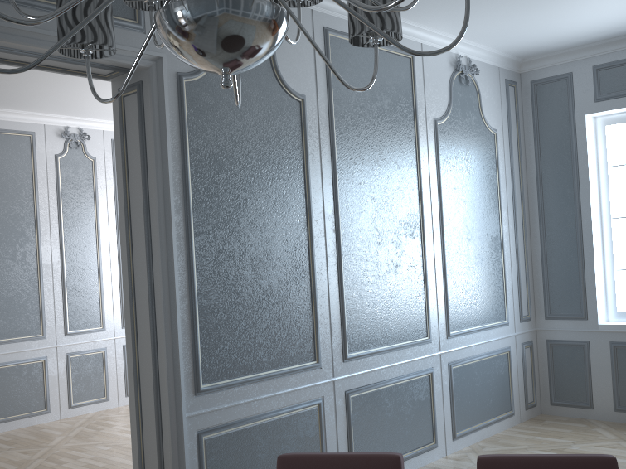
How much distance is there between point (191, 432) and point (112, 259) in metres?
4.18

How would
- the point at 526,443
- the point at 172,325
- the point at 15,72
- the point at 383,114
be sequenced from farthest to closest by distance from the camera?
the point at 526,443
the point at 383,114
the point at 172,325
the point at 15,72

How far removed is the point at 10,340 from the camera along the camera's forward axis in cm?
636

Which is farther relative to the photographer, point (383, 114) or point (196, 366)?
point (383, 114)

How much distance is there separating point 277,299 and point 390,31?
89.3 inches

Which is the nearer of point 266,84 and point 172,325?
point 172,325

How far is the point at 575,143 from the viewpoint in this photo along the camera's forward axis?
213 inches

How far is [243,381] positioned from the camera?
346cm

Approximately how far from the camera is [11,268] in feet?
21.1

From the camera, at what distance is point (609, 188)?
17.7 feet

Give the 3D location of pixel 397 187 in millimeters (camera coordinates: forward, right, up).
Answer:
(4457, 514, 285)

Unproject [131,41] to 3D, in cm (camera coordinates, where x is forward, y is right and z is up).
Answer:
(315, -77, 81)

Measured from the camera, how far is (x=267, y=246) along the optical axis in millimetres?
3645

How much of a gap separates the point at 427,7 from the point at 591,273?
237 cm

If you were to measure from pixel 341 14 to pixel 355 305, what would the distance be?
1638mm

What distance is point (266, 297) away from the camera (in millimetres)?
3619

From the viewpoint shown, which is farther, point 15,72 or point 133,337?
point 133,337

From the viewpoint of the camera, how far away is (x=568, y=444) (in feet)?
15.5

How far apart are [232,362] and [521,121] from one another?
11.0ft

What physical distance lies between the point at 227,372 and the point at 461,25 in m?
2.70

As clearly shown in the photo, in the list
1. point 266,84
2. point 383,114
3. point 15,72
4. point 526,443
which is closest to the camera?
point 15,72

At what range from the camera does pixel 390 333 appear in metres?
4.32

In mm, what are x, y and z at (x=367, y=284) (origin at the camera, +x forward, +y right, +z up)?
(4194, 314, -287)
